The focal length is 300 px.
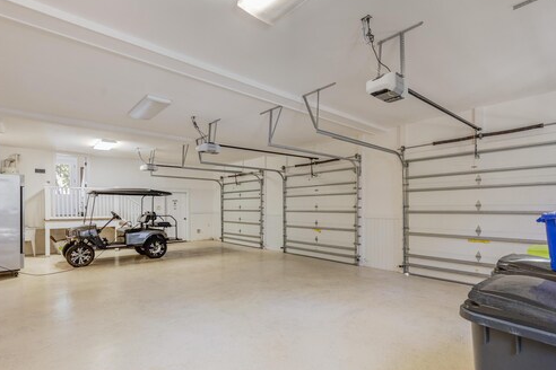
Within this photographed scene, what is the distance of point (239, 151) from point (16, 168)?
565 cm

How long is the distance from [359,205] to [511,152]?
115 inches

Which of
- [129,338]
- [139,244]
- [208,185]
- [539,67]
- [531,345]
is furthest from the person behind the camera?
[208,185]

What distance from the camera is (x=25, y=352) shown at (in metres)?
2.63

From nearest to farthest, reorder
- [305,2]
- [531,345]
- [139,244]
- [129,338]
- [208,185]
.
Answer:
[531,345]
[305,2]
[129,338]
[139,244]
[208,185]

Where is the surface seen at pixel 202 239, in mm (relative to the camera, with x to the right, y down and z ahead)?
(-2929, 2206, 11742)

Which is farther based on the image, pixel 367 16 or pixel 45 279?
pixel 45 279

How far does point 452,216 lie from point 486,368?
15.3 ft

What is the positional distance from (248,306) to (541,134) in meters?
4.83

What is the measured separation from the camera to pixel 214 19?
8.66 ft

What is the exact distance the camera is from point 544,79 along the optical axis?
145 inches

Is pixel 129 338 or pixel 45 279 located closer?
pixel 129 338

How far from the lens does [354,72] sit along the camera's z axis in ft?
11.6

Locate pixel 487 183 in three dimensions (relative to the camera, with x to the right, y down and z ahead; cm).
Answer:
(341, -2, 462)

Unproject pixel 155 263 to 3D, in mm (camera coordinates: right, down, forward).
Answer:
(-2843, 1861, 6972)

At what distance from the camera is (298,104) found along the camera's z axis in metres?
4.53

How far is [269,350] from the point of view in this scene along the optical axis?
254 cm

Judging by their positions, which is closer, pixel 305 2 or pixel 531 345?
pixel 531 345

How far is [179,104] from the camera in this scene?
469 cm

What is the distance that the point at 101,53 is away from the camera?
10.6ft

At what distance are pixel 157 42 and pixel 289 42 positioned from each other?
1277mm

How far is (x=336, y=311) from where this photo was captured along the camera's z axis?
11.4ft

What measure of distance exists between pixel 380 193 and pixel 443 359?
165 inches
